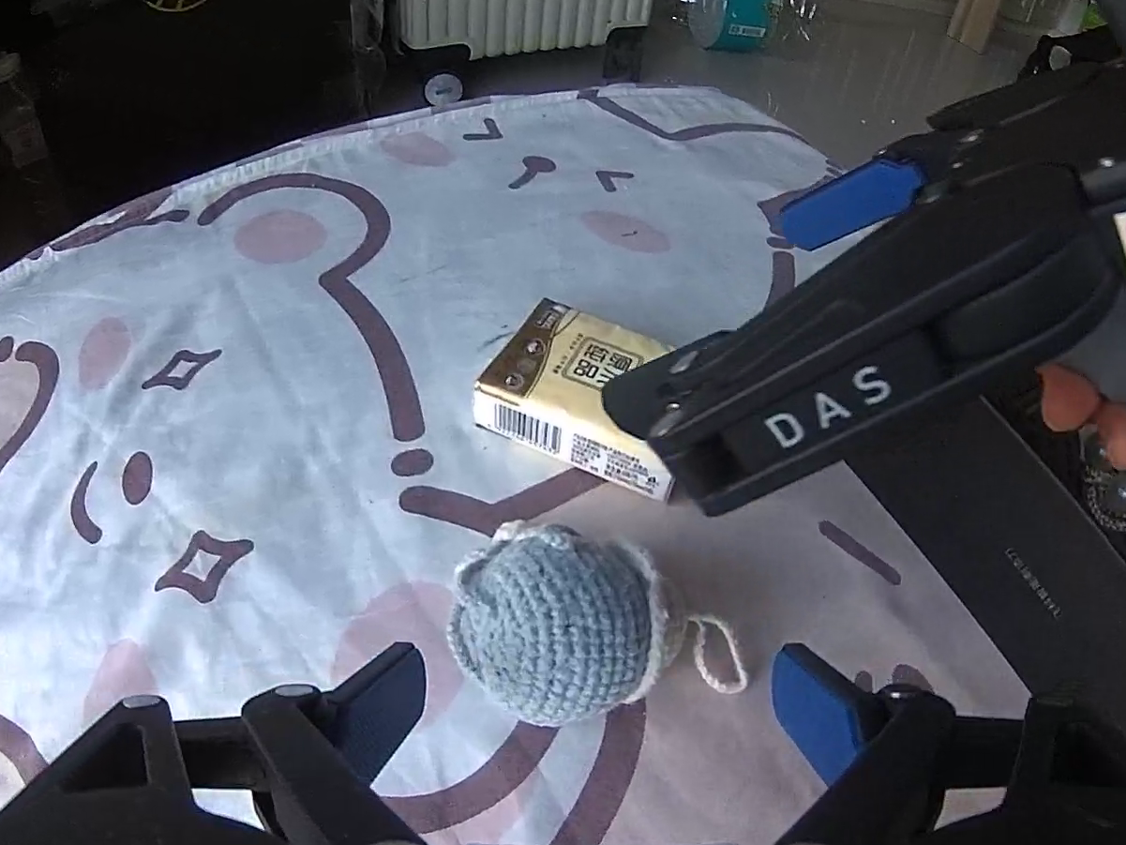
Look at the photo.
(1) What width must the gripper clear to close on the grey-blue crochet ball? Report lengths in cm. No need to be exact.
Solution: 5 centimeters.
